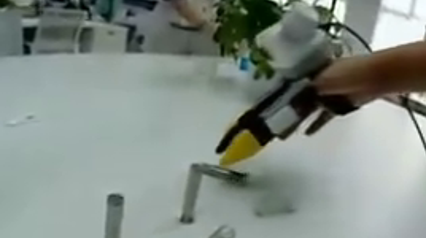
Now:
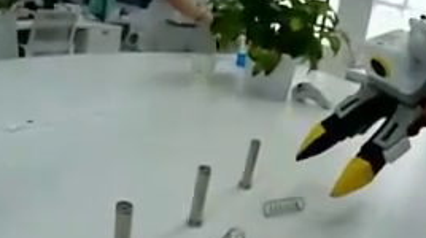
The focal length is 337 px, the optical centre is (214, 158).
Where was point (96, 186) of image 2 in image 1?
[90, 180]
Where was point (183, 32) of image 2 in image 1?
[186, 35]
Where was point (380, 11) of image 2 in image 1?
[387, 20]
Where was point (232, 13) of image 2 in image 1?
[236, 17]
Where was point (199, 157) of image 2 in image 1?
[192, 156]
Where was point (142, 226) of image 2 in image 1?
[131, 220]
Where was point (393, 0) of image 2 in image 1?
[399, 9]
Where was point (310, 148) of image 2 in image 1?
moved
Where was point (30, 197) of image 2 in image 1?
[28, 189]
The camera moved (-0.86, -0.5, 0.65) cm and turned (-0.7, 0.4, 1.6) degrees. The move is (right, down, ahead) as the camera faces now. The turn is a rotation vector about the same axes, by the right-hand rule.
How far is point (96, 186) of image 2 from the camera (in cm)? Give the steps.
Same point in image 1: (90, 180)
Lens distortion: too large to triangulate
Depth ≈ 33.5 cm
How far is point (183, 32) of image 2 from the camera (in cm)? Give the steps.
Same point in image 1: (186, 35)
Lens distortion: too large to triangulate
Depth ≈ 145.2 cm
